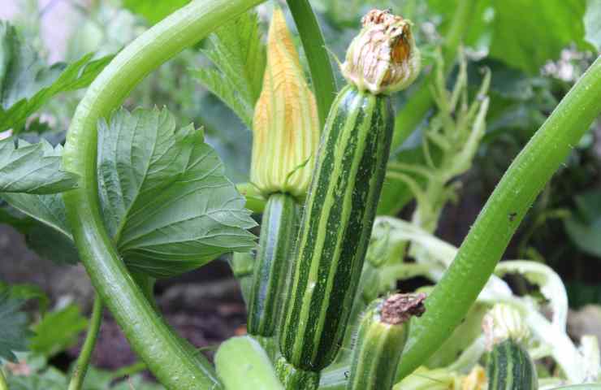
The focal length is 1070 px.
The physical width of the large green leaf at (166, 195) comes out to 10.1 centimetres.
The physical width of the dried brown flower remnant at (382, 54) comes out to 4.0 centimetres.
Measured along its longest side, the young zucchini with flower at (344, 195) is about 19.3 centimetres.
